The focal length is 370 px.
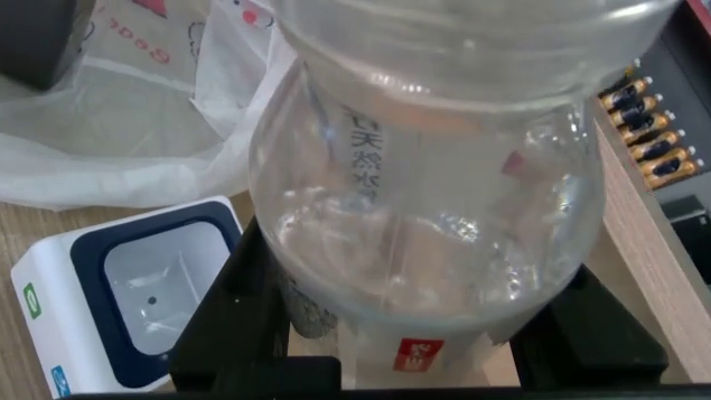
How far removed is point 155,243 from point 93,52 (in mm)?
191

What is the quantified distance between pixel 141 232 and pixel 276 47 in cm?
23.2

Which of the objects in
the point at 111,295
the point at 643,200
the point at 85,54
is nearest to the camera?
the point at 111,295

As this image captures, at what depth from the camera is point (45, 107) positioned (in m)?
0.245

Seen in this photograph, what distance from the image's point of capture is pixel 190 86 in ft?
1.105

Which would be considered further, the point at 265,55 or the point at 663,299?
the point at 265,55

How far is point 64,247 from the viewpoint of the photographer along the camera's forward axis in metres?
0.178

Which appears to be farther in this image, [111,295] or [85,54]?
[85,54]

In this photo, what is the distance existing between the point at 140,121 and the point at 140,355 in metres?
0.183

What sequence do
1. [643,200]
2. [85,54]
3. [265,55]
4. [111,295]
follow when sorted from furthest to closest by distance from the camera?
[265,55] > [85,54] > [643,200] > [111,295]

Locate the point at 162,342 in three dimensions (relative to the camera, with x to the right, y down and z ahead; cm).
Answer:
(-10.3, 7.6, 19.3)

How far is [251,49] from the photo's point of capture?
1.200ft

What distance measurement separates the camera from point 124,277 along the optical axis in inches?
7.59

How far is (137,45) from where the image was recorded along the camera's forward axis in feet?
1.040

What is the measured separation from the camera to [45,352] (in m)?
0.187

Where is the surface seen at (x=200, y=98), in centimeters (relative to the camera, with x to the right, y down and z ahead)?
(-14.4, -9.5, 33.6)

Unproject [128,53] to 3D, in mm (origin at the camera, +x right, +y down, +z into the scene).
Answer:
(-195, -126, 308)

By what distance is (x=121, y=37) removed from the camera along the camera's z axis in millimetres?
311

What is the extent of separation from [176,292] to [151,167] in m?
0.089

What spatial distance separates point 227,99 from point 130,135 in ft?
0.322

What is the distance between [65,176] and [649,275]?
365 millimetres

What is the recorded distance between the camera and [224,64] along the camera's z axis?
0.358 meters

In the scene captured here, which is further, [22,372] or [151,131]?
[151,131]
